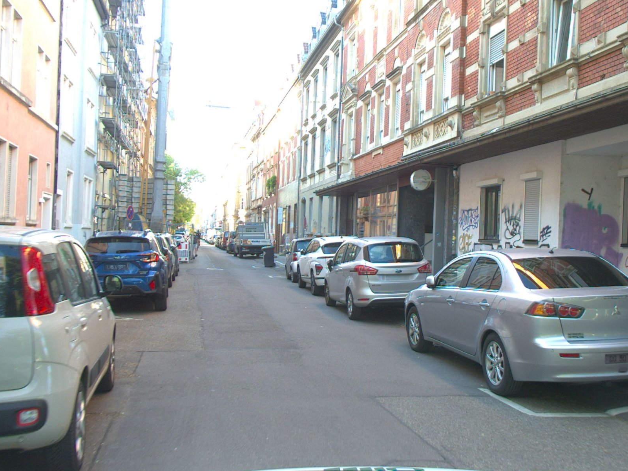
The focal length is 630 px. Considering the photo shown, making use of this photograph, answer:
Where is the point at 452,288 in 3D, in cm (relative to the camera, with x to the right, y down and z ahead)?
(180, 65, 815)

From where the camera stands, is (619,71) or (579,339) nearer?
(579,339)

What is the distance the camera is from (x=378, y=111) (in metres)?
25.7

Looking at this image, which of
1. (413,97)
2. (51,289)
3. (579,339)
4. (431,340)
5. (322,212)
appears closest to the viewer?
(51,289)

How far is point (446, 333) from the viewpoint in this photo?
8.13 metres

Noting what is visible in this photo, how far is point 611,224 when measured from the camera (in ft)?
40.5

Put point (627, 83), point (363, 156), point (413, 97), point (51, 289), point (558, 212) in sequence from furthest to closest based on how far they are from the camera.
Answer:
point (363, 156), point (413, 97), point (558, 212), point (627, 83), point (51, 289)

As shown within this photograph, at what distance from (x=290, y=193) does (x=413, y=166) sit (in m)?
30.3

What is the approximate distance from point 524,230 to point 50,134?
648 inches

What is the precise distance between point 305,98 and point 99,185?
15572 millimetres

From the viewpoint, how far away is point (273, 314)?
12640 millimetres

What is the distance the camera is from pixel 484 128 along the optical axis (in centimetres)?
1578

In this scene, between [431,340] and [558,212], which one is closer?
[431,340]

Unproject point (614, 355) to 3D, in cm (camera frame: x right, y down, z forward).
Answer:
(283, 108, 585)

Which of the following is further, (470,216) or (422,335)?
(470,216)

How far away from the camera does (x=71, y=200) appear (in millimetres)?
26736

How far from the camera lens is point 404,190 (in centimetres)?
2129

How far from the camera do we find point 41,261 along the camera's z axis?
3.94 m

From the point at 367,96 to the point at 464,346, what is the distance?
66.4ft

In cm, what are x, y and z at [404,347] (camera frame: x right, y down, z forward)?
(137, 160, 952)

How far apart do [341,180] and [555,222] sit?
60.5 feet

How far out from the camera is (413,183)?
1765cm

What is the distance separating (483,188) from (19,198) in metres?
12.8
